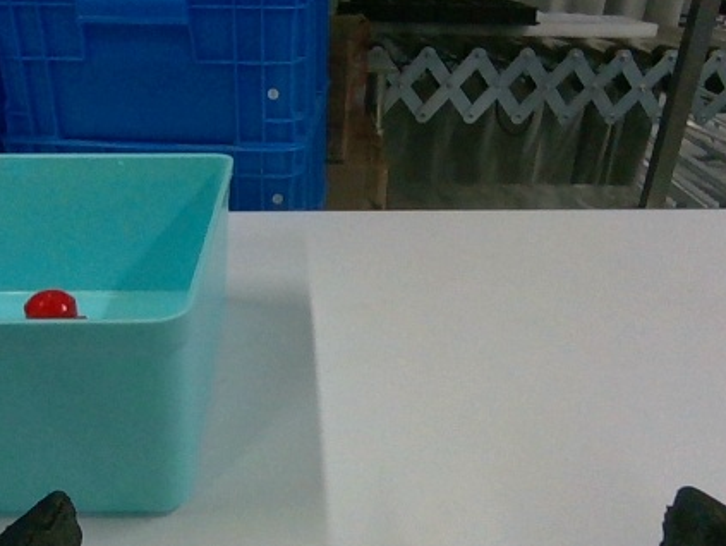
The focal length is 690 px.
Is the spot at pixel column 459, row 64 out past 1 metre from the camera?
Yes.
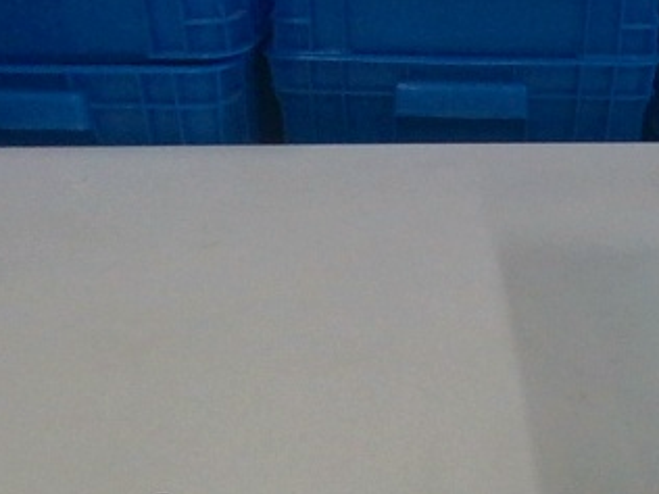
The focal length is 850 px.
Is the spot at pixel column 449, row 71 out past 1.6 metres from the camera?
No.
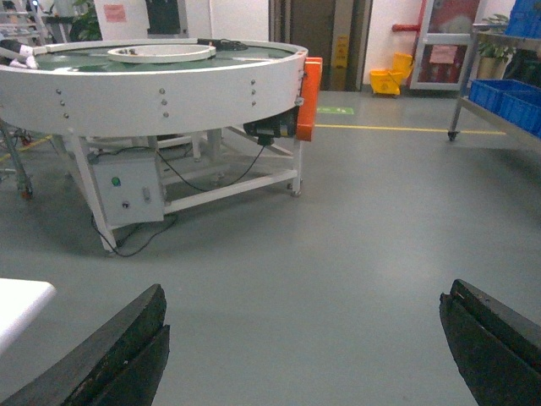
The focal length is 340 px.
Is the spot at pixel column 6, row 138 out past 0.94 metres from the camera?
Yes.
